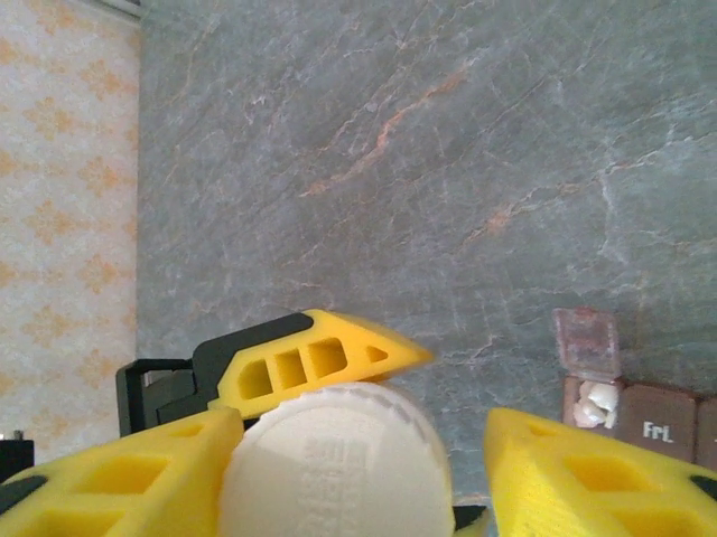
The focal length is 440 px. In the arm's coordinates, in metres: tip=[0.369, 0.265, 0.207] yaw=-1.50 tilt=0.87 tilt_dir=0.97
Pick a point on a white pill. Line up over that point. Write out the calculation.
White pill: at (590, 407)
Going straight down, the gripper lands at: (364, 429)
Error right in the picture ~ -0.002 m
Error up in the picture ~ -0.033 m (measured in the arm's xy plane; from this camera angle, the point appears above the landing spot)
Picture right, in the arm's axes = (cos(yaw), sin(yaw)) = (cos(-1.50), sin(-1.50)) = (0.071, -0.997)
Picture up, in the arm's axes = (-sin(yaw), cos(yaw)) = (0.997, 0.071)
Move = error right * picture right + error up * picture up = -0.002 * (0.071, -0.997) + (-0.033) * (0.997, 0.071) = (-0.033, 0.000) m
Goal = tip + move = (0.369, 0.265) + (-0.033, 0.000) = (0.336, 0.265) m
Length of the move = sqrt((-0.033)**2 + 0.000**2) = 0.033 m
Already lined up (within 0.02 m)? 0.033 >= 0.02, so no
